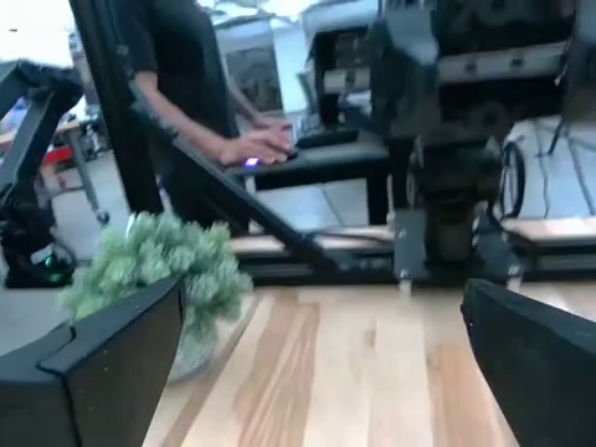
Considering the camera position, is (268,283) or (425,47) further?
(268,283)

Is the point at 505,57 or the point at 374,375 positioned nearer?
the point at 505,57

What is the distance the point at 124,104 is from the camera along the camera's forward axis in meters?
0.45

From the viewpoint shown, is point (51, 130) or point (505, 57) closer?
point (505, 57)

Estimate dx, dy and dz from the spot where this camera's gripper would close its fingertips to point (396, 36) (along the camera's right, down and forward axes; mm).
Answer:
(38, -105, 78)

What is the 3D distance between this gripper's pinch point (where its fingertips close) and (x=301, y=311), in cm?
34.2

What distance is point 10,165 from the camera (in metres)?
0.57

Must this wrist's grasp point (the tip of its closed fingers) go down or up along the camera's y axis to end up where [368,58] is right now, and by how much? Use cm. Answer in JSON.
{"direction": "up", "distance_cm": 10.3}

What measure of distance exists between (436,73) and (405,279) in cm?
30.1

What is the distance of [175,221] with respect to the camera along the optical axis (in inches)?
13.62

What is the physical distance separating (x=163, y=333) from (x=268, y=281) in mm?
413

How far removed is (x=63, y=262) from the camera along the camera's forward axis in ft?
2.00

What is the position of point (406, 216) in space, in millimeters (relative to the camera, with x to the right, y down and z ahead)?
(154, -10, 578)

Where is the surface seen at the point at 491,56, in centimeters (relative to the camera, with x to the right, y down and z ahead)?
(9.4, -8.1, 19.7)

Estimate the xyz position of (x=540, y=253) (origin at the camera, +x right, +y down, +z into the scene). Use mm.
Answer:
(266, 33, 448)

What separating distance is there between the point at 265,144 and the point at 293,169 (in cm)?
9.2

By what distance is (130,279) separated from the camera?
30.4 centimetres

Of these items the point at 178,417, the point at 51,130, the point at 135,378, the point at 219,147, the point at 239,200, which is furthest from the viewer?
the point at 219,147

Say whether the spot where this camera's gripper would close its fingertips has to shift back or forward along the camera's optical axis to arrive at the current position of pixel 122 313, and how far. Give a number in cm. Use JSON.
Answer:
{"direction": "back", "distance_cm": 3.1}

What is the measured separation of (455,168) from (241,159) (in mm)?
554

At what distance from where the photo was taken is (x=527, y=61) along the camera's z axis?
19.4 centimetres

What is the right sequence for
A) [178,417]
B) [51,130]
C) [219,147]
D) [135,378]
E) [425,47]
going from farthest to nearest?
[219,147] → [51,130] → [178,417] → [425,47] → [135,378]

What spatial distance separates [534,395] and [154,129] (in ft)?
1.49

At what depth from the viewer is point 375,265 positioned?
1.522 ft

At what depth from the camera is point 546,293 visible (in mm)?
404

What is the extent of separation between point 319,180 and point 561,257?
0.51m

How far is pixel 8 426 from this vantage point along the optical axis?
47 mm
